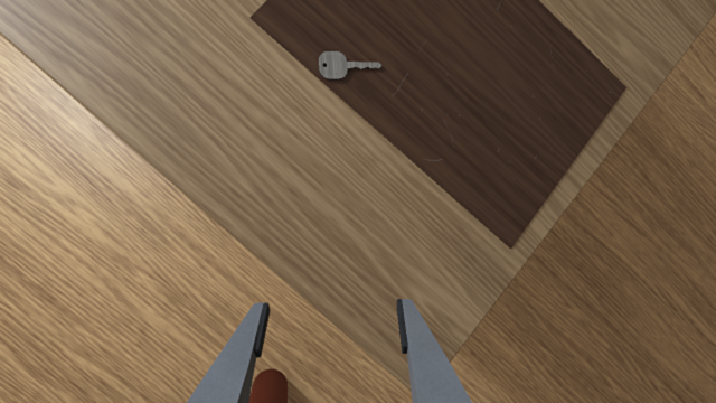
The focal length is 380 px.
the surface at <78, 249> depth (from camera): 91.7 centimetres
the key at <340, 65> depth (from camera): 34.4 centimetres
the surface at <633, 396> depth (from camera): 117.8 centimetres
